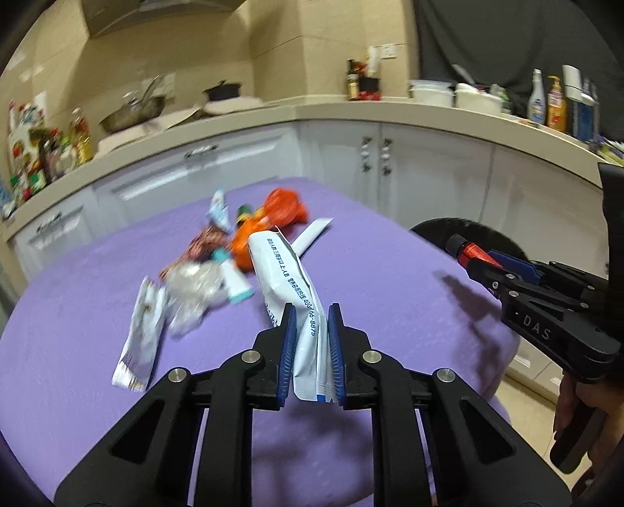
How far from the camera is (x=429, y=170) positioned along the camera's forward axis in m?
0.581

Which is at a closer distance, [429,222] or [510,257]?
[510,257]

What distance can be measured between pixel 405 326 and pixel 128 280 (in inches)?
13.13

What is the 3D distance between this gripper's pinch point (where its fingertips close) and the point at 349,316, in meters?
0.075

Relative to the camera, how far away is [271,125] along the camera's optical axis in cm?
82.4

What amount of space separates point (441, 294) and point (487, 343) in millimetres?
68

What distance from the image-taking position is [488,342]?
6.01 inches

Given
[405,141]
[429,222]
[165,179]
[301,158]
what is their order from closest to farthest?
[429,222] → [405,141] → [165,179] → [301,158]

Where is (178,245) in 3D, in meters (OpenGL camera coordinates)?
(-0.201, 0.010, -0.318)

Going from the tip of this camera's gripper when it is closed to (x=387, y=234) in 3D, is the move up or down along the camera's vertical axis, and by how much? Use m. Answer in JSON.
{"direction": "up", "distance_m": 0.057}

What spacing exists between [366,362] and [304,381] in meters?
0.041

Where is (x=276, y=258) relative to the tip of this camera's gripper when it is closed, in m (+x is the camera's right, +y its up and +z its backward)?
(-0.024, 0.031, -0.026)

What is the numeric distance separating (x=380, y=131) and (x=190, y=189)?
0.648m

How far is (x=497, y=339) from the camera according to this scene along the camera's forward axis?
0.503 ft

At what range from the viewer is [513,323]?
9.3 cm

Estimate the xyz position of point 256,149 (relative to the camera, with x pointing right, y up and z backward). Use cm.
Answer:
(-21.8, 38.6, -83.3)

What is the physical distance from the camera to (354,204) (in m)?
0.384

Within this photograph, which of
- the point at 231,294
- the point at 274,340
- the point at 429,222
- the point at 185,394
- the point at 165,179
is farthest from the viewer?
the point at 165,179

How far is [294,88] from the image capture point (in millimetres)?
956

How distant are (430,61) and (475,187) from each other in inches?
35.18

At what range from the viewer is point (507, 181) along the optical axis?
0.416m

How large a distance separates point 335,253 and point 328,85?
1.060m

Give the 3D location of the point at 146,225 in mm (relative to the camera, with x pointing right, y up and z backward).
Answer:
(-335, 54, -396)

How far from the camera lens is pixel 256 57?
103.4 cm

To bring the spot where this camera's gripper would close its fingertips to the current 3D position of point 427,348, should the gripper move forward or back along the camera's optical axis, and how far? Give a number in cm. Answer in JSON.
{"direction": "forward", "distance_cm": 3.1}

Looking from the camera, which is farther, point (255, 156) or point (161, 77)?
point (255, 156)
